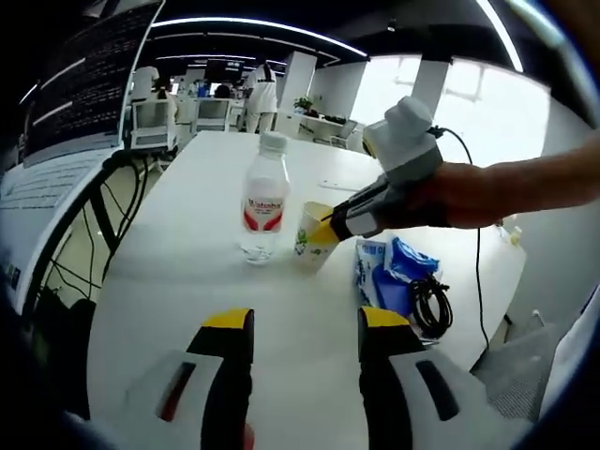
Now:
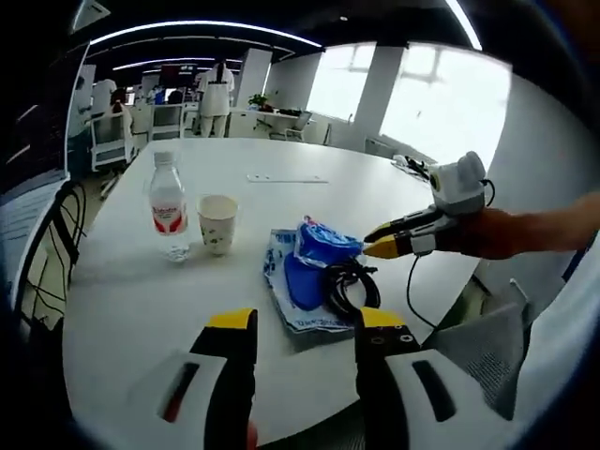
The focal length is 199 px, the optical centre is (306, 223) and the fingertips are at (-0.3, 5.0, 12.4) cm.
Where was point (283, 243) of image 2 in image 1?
[369, 254]
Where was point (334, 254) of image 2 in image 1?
[416, 270]
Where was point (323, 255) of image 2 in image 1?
[408, 270]
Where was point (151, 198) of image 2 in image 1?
[247, 188]
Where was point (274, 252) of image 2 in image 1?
[363, 263]
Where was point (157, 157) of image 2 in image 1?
[266, 140]
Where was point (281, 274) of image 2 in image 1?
[371, 286]
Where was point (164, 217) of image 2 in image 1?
[263, 213]
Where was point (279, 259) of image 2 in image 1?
[368, 270]
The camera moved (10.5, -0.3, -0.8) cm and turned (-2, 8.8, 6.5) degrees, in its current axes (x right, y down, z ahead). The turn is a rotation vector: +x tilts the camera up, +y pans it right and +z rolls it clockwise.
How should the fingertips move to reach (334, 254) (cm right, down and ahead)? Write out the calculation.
Same point in image 1: (416, 270)
Lens distortion: too large to triangulate
Depth by eye ≈ 34.3 cm
Right of the camera = (x − centre x) × depth ÷ focal length = (334 − 306) × 34.3 ÷ 199 = 4.8 cm
Down from the camera = (y − centre y) × depth ÷ focal length = (254 − 223) × 34.3 ÷ 199 = 5.3 cm
Offset = (right, down, depth) − fingertips = (4.8, 5.3, 34.3) − (-0.3, 5.0, 12.4) = (5.1, 0.3, 21.9) cm
Would closing now pinch that exact spot? no
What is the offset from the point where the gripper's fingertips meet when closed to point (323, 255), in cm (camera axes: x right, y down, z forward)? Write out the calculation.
Same point in image 1: (408, 270)
Lens distortion: too large to triangulate
Depth by eye ≈ 33.7 cm
Right of the camera = (x − centre x) × depth ÷ focal length = (323 − 306) × 33.7 ÷ 199 = 2.9 cm
Down from the camera = (y − centre y) × depth ÷ focal length = (255 − 223) × 33.7 ÷ 199 = 5.4 cm
Offset = (right, down, depth) − fingertips = (2.9, 5.4, 33.7) − (-0.3, 5.0, 12.4) = (3.2, 0.4, 21.3) cm
Would closing now pinch that exact spot? no
